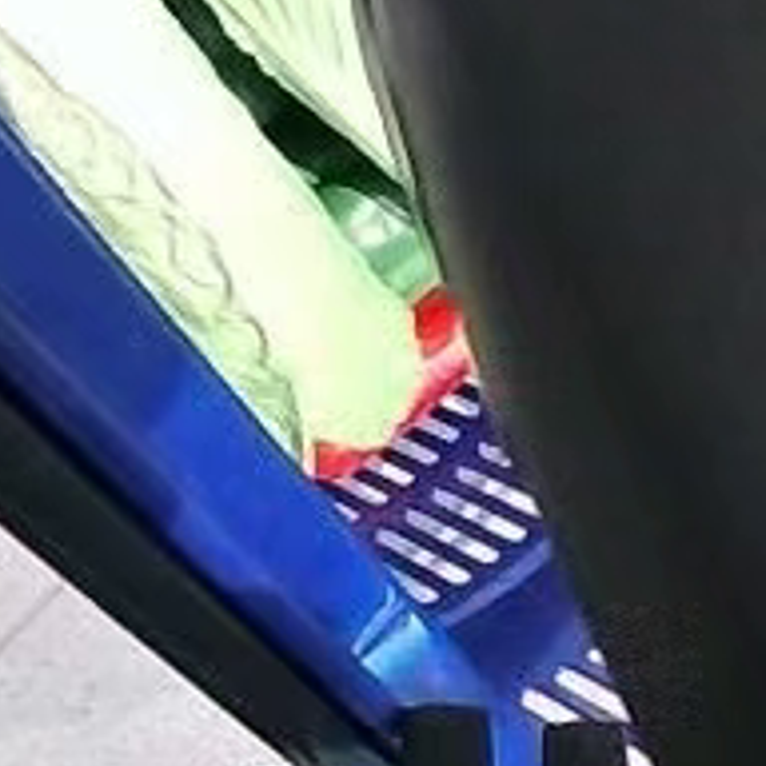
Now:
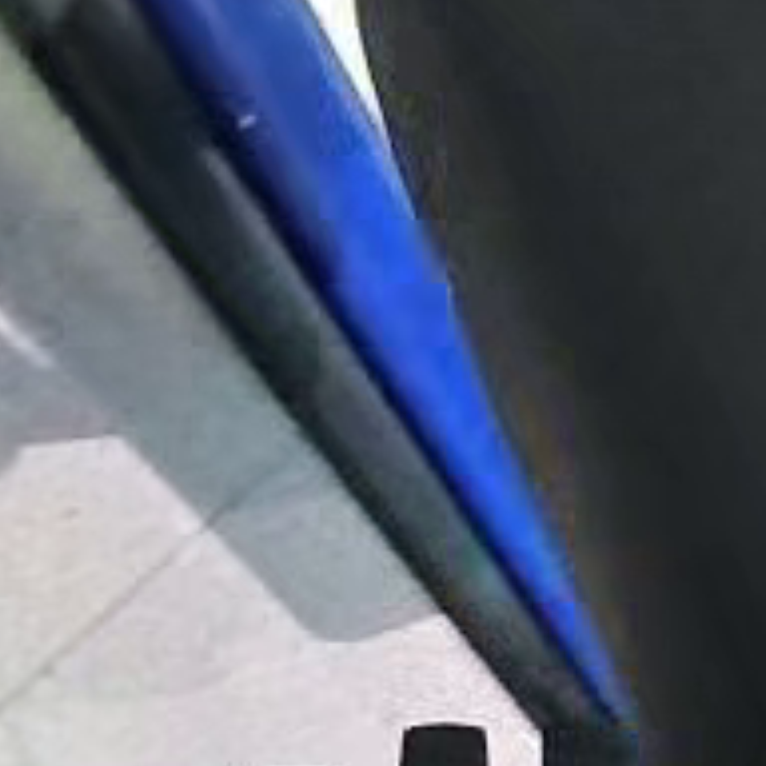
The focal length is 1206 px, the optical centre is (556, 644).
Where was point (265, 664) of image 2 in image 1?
[144, 715]
